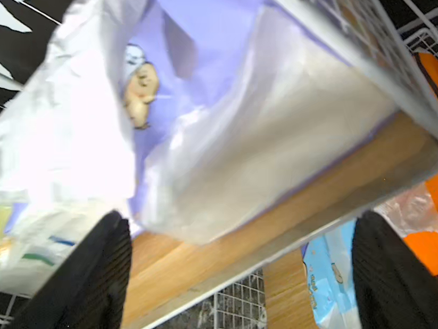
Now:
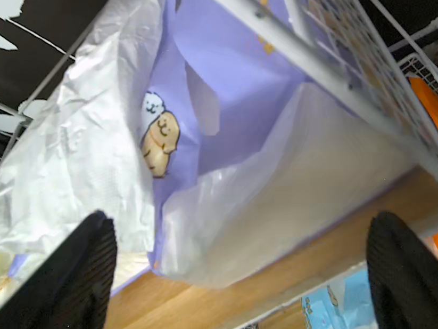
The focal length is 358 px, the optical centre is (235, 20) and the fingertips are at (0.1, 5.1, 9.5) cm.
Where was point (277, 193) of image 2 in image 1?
[251, 138]
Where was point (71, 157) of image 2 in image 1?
[55, 109]
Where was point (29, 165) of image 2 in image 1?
[18, 119]
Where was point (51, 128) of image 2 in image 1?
[39, 84]
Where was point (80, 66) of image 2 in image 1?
[67, 25]
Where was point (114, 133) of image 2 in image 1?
[95, 83]
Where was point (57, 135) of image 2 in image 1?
[44, 89]
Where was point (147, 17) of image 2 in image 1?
out of view
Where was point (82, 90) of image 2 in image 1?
[68, 46]
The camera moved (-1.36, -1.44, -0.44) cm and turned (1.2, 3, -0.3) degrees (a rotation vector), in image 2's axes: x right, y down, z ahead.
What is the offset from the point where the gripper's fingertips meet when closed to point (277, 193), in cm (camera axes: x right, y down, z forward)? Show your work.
In image 1: (251, 138)
Lens distortion: small
With the camera's turn undone = (251, 138) rotated by (-1.2, -3, 0.3) degrees = (232, 146)
Parallax in y = 146 - 193 = -47 px
Pixels from centre = 146 - 20 = 126 px
Depth = (focal length · move down - pixels from centre · move ahead) / parallax = (358 · (-1.44) - 126 · (-0.44)) / (-47) = (-515.52 - (-55.44)) / (-47) = -460.08 / (-47) = 9.8 cm
Right of the camera ≈ 1.2 cm
Down from the camera ≈ 4.4 cm
Offset = (right, down, depth) - fingertips = (1.2, 4.4, 9.8) - (0.1, 5.1, 9.5) = (1.1, -0.7, 0.3) cm
Would the fingertips close on that exact spot? maybe
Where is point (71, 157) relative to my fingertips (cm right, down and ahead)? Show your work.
In image 1: (55, 109)
Lens distortion: small
With the camera's turn undone = (55, 109) rotated by (-1.2, -3, 0.3) degrees = (29, 119)
Parallax in x = 29 - 71 = -42 px
Pixels from centre = 29 - 235 = -206 px
Depth = (focal length · move right - pixels from centre · move ahead) / parallax = (358 · (-1.36) - (-206) · (-0.44)) / (-42) = (-486.88 - 90.64) / (-42) = -577.52 / (-42) = 13.8 cm
Right of the camera ≈ -6.4 cm
Down from the camera ≈ 4.9 cm
Offset = (right, down, depth) - fingertips = (-6.4, 4.9, 13.8) - (0.1, 5.1, 9.5) = (-6.5, -0.2, 4.3) cm
Would the fingertips close on that exact spot? no
